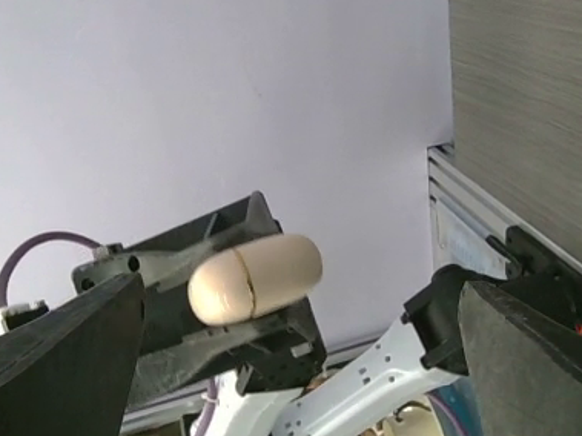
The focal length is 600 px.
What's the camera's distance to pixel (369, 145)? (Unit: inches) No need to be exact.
31 in

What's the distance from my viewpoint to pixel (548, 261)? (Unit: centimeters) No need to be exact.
56 cm

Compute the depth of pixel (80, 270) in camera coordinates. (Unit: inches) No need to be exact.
11 in

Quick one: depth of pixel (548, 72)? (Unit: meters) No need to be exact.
0.50 m

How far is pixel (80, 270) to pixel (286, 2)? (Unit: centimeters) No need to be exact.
48 cm

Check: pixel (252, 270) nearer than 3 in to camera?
nope

